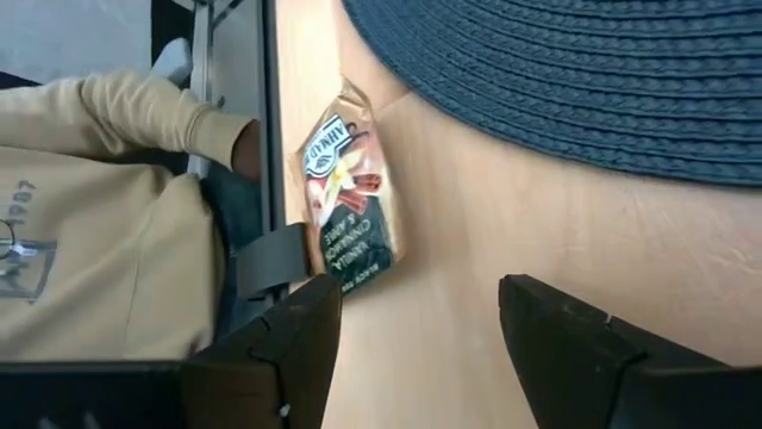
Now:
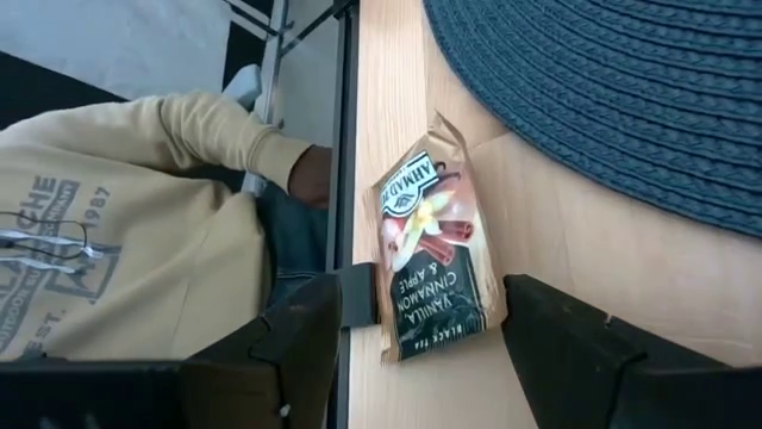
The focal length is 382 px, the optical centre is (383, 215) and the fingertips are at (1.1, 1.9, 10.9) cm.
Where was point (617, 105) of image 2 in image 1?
[492, 61]
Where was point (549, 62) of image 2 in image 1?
[440, 25]
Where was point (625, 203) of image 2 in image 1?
[501, 145]
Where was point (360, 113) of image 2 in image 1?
[281, 84]
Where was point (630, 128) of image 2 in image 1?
[503, 80]
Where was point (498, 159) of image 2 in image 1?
[402, 116]
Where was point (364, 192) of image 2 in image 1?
[290, 158]
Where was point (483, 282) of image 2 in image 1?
[391, 224]
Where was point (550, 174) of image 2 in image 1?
[445, 126]
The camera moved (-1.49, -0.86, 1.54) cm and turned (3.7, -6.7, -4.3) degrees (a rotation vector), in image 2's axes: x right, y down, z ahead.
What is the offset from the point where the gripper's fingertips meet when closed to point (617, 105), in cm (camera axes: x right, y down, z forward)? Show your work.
In image 1: (492, 61)
Lens distortion: small
Corrected for the turn = (492, 61) rotated by (-3.7, 6.7, 4.3) degrees = (550, 93)
Parallax in x = 550 - 617 = -67 px
Pixels from centre = 550 - 383 = 167 px
Depth = (focal length × move right - pixels from centre × move ahead) / parallax = (382 × (-1.49) - 167 × 1.54) / (-67) = (-569.18 - 257.18) / (-67) = -826.36 / (-67) = 12.3 cm
Right of the camera = (x - centre x) × depth / focal length = (617 - 383) × 12.3 / 382 = 7.5 cm
Down from the camera = (y - centre y) × depth / focal length = (105 - 215) × 12.3 / 382 = -3.5 cm
Offset = (right, down, depth) - fingertips = (7.5, -3.5, 12.3) - (1.1, 1.9, 10.9) = (6.4, -5.4, 1.4) cm
If I closed now, would that point be between the fingertips? no
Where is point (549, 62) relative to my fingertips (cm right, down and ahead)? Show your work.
In image 1: (440, 25)
Lens distortion: small
Corrected for the turn = (440, 25) rotated by (-3.7, 6.7, 4.3) degrees = (498, 57)
Parallax in x = 498 - 549 = -51 px
Pixels from centre = 498 - 383 = 115 px
Depth = (focal length × move right - pixels from centre × move ahead) / parallax = (382 × (-1.49) - 115 × 1.54) / (-51) = (-569.18 - 177.1) / (-51) = -746.28 / (-51) = 14.6 cm
Right of the camera = (x - centre x) × depth / focal length = (549 - 383) × 14.6 / 382 = 6.3 cm
Down from the camera = (y - centre y) × depth / focal length = (62 - 215) × 14.6 / 382 = -5.8 cm
Offset = (right, down, depth) - fingertips = (6.3, -5.8, 14.6) - (1.1, 1.9, 10.9) = (5.2, -7.7, 3.7) cm
If I closed now, would that point be between the fingertips? no
